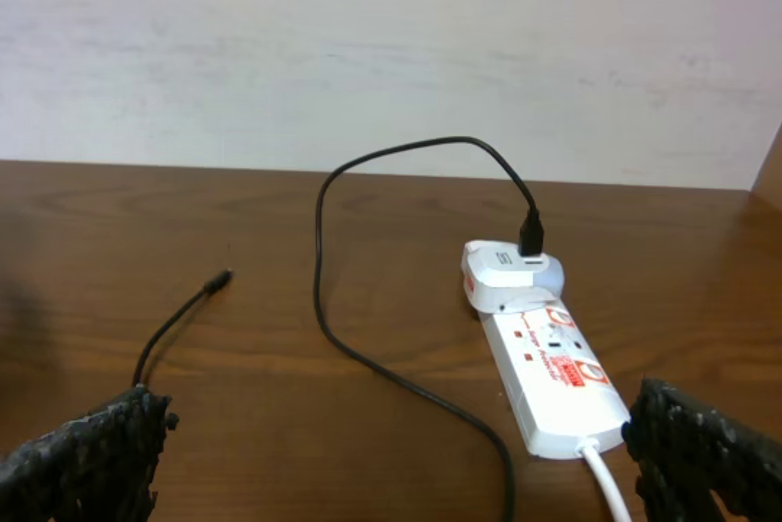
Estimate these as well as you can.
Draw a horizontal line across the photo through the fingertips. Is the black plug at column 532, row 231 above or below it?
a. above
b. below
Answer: a
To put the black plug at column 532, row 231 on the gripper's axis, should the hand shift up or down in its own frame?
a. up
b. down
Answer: b
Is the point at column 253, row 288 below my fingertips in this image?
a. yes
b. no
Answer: b
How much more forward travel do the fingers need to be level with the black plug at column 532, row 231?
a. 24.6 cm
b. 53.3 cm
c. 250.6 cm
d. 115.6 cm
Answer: a
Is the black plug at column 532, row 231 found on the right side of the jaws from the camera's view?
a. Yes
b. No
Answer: a
